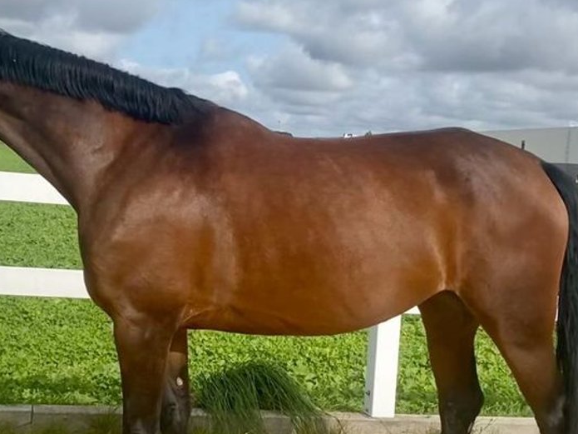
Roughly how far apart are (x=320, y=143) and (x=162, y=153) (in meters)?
0.75

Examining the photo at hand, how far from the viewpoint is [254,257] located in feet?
10.0

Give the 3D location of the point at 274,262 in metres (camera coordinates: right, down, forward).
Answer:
(-0.06, 0.20, 3.06)

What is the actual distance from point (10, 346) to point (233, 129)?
4327mm

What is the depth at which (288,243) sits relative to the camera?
3.07m

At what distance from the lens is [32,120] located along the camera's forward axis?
3.03 metres

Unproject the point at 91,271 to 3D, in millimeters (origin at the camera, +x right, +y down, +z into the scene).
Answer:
(-849, 235, 2964)

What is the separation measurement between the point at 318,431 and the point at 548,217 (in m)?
2.04

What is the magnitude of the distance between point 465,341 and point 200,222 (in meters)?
1.61

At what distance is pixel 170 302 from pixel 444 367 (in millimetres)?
1607

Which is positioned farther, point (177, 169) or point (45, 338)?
point (45, 338)

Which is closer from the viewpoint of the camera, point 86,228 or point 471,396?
point 86,228

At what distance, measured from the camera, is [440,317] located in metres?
3.74

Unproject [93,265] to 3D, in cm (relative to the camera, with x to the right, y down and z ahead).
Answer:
(-83, 21, 294)

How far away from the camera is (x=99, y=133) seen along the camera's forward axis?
3.06 meters

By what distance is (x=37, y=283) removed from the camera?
4322mm

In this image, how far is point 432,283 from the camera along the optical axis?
128 inches

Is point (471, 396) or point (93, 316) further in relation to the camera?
point (93, 316)

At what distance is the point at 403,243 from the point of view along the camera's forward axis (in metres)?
3.17

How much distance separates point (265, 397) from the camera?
15.1ft

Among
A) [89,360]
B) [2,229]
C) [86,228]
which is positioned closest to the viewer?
[86,228]

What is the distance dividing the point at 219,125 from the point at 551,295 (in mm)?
1693

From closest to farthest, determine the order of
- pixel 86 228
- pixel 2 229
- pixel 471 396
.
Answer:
pixel 86 228 → pixel 471 396 → pixel 2 229
